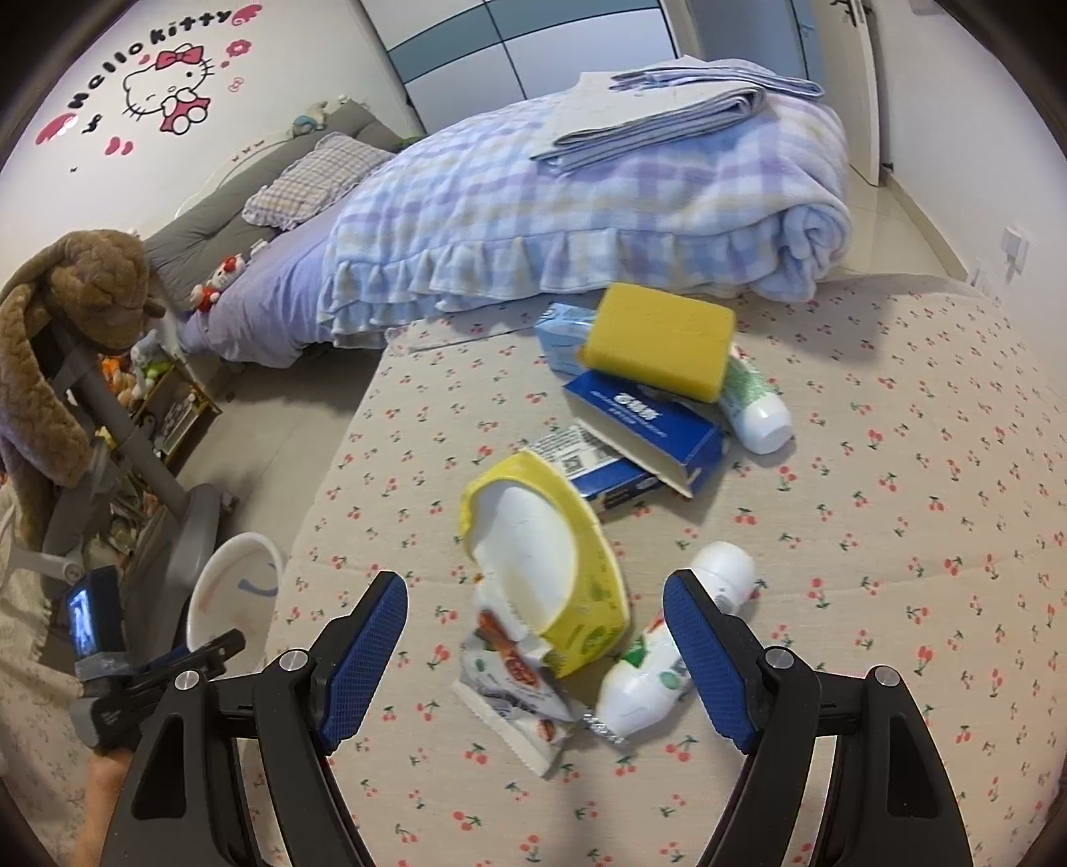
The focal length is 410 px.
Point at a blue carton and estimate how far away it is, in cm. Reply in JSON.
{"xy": [661, 435], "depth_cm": 23.0}
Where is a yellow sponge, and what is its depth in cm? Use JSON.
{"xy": [657, 338], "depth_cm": 23.1}
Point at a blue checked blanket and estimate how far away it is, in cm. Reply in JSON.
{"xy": [461, 224], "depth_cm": 36.5}
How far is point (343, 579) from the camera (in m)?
0.295
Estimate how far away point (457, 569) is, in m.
0.271
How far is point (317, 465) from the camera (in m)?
0.893
